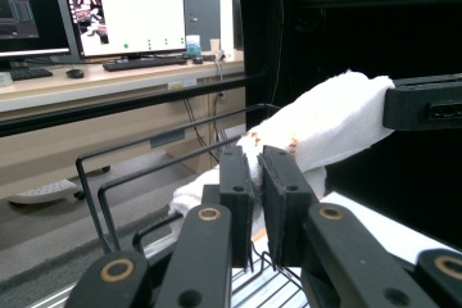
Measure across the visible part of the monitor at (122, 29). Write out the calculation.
True size ≈ 58.9 cm
Edge pixels: (73, 29), (184, 29)
Size in pixels = 184 − 73 = 111 px
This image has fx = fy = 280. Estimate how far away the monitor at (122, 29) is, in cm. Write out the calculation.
Depth = focal length × true size ÷ size in pixels = 280 × 58.9 ÷ 111 = 148.6 cm
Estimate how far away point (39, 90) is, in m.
1.071
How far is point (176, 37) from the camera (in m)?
1.654
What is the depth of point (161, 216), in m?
1.505
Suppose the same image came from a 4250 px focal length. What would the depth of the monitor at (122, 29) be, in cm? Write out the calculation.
Depth = focal length × true size ÷ size in pixels = 4250 × 58.9 ÷ 111 = 2255.2 cm
